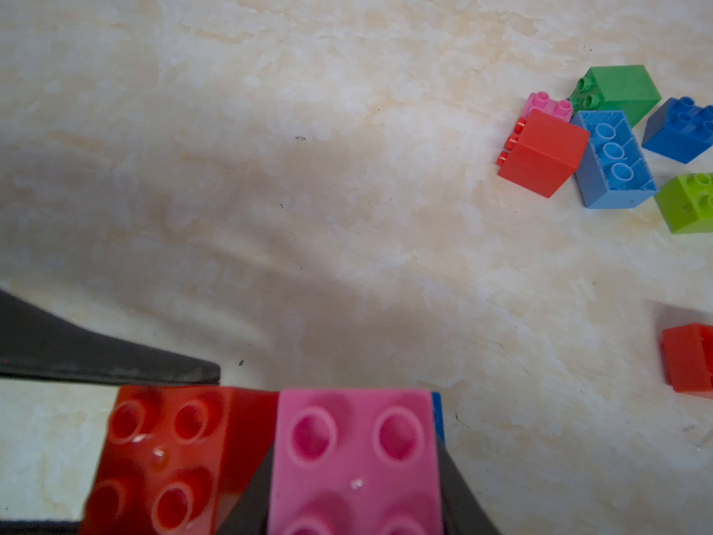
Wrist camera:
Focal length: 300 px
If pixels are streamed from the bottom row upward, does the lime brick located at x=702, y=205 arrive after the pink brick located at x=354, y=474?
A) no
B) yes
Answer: B) yes
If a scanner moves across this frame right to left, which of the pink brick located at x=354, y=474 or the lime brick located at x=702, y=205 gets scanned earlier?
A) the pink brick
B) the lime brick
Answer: B) the lime brick
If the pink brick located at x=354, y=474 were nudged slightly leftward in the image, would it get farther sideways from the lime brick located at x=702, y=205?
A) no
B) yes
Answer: B) yes
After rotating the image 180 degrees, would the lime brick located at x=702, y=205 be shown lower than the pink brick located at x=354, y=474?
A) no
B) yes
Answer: B) yes
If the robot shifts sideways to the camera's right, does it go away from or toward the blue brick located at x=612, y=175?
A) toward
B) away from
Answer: A) toward
